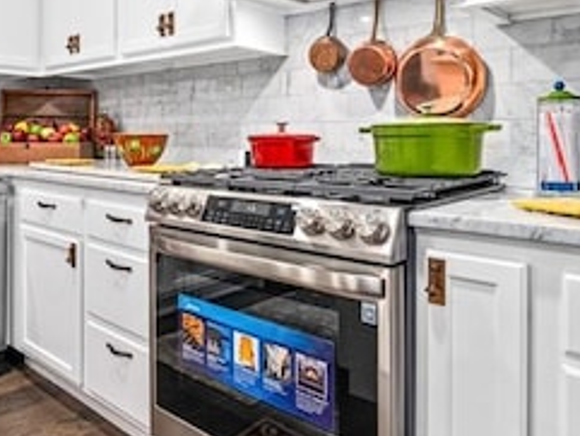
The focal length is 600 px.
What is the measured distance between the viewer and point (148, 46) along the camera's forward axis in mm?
2467

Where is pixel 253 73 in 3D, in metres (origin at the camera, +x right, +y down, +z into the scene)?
(-0.17, -0.64, 2.53)

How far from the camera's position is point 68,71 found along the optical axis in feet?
9.62

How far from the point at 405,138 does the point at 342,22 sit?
0.77 meters

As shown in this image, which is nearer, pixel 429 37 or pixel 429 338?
pixel 429 338

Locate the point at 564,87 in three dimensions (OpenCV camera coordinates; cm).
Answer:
(75, -38, 178)

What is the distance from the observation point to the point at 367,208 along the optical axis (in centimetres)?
139

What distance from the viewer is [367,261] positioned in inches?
54.6

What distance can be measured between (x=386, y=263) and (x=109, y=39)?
190 centimetres

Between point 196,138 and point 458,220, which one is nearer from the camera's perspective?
point 458,220

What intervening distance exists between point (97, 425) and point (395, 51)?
5.70 ft

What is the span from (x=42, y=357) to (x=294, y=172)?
142cm

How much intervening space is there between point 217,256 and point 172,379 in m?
0.47

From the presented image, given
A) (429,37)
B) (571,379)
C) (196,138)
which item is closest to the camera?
(571,379)

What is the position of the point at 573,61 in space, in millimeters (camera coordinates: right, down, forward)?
(781, -460, 1787)

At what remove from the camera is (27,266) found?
2.54 meters

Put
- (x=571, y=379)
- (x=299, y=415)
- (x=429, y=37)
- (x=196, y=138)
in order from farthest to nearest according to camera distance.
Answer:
(x=196, y=138) → (x=429, y=37) → (x=299, y=415) → (x=571, y=379)

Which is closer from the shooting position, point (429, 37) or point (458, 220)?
point (458, 220)

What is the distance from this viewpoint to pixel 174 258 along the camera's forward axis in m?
1.79

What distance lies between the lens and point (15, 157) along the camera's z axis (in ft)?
9.52

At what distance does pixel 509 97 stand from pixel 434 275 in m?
0.80

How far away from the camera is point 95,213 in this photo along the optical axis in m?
2.17

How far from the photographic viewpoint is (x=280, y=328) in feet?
5.14
